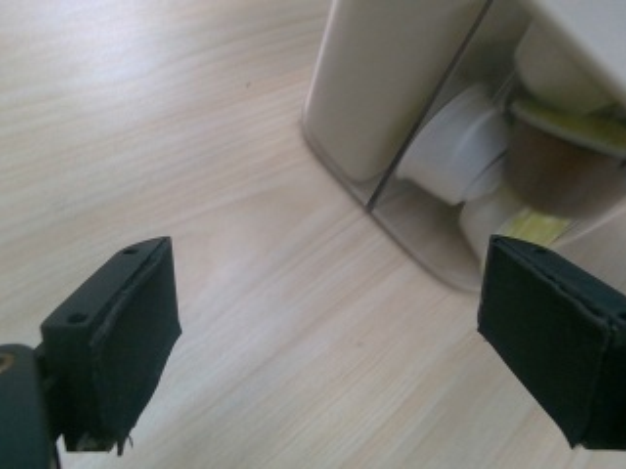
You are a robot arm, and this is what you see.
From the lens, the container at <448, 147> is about 17.7 cm away.
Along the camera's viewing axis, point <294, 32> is 29.6 cm out.
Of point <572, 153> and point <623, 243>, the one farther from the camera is point <623, 243>.
